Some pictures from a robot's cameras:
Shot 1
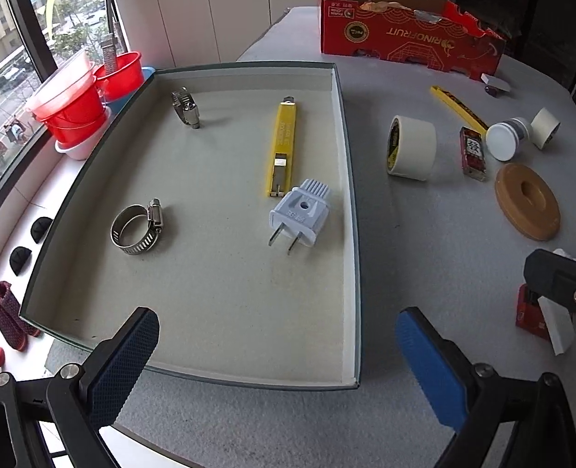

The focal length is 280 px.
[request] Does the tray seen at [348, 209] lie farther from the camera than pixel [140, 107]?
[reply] no
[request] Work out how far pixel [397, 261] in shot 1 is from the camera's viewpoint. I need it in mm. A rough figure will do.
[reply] 180
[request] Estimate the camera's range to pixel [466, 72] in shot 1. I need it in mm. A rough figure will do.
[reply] 329
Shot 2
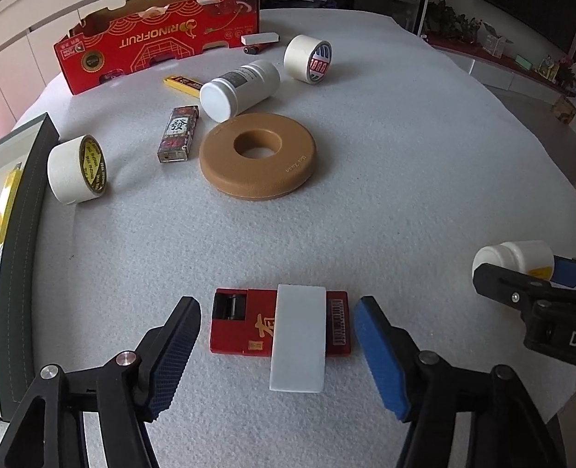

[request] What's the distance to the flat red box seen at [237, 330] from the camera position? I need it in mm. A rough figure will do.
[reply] 130
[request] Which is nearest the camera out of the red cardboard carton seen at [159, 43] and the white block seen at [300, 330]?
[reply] white block
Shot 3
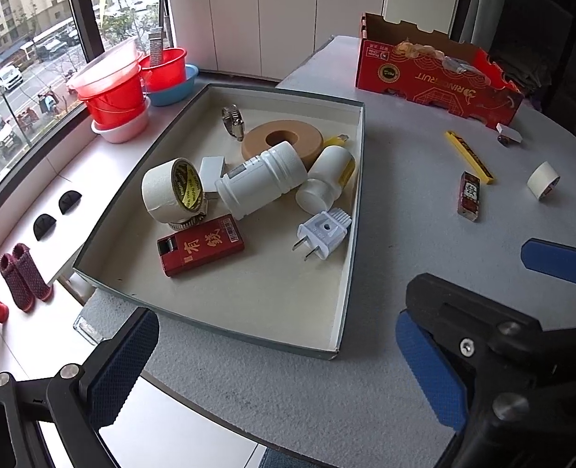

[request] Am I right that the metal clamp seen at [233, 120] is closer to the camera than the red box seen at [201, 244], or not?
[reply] no
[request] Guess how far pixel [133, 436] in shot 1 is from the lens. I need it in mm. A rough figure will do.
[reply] 118
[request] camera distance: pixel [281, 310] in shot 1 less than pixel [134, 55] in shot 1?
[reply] yes
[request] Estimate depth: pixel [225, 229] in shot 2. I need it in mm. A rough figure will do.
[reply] 172
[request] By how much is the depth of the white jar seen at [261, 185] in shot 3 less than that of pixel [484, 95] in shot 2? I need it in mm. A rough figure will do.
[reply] 113
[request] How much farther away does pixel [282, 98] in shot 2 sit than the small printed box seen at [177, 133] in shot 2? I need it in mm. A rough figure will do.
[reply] 52
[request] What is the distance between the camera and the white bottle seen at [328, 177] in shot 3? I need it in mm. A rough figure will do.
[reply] 234
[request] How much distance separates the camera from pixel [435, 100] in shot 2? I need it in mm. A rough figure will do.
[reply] 289
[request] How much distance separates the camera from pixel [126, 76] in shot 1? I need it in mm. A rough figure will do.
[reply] 1068
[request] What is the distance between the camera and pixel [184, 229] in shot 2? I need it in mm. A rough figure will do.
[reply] 171
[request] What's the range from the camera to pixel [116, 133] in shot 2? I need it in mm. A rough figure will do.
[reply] 227
